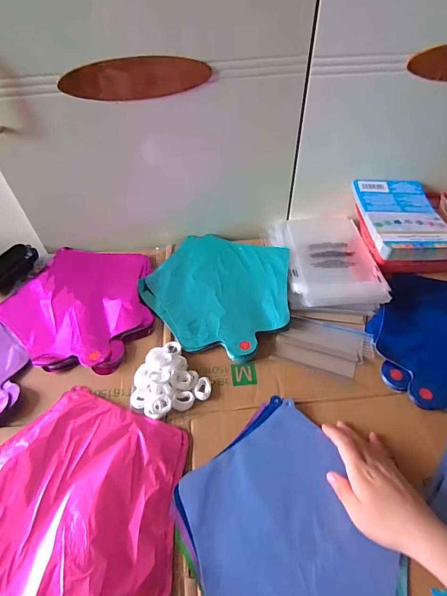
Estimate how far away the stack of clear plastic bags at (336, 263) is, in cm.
60.4
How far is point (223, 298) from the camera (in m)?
0.562
